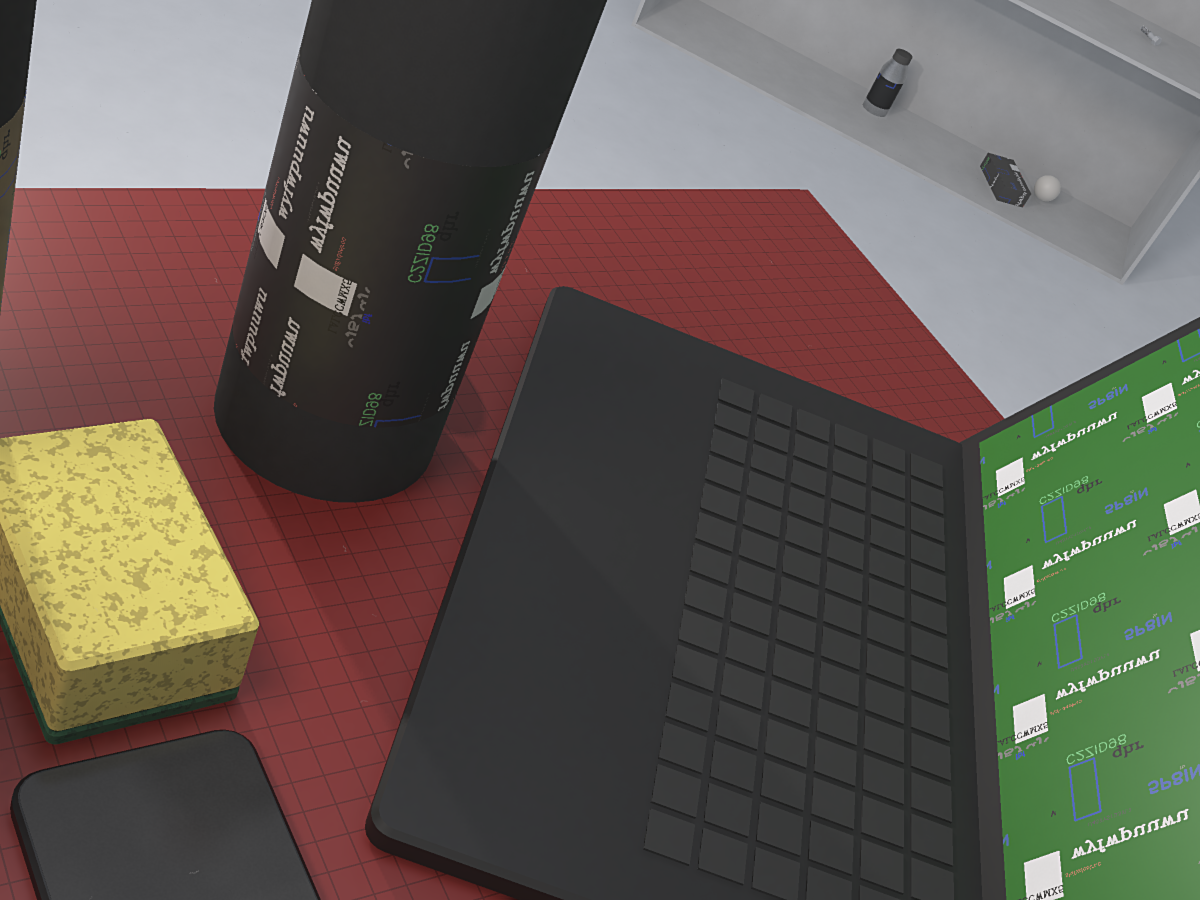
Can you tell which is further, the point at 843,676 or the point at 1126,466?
the point at 1126,466

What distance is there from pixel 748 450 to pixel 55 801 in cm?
33.2

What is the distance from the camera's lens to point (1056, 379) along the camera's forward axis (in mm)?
2121

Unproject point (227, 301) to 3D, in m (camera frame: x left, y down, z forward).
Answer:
(0.155, -0.062, 0.629)

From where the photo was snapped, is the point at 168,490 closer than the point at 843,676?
Yes

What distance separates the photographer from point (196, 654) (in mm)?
458

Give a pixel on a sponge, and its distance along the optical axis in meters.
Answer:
[114, 582], 0.457 meters

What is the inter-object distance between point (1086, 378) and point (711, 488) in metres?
0.191

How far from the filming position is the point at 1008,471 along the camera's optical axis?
0.679 meters

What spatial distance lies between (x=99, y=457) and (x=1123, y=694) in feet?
1.193

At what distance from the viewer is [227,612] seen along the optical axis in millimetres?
463

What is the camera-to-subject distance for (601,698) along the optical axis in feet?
1.729

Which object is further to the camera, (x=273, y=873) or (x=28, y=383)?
(x=28, y=383)

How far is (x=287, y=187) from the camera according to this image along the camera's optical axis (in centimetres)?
49.8

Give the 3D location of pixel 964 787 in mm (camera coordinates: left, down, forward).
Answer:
(-134, 125, 557)

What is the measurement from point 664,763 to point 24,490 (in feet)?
0.745

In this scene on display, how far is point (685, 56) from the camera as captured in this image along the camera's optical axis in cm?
246.0

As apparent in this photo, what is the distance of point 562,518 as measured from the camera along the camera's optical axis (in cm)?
58.7
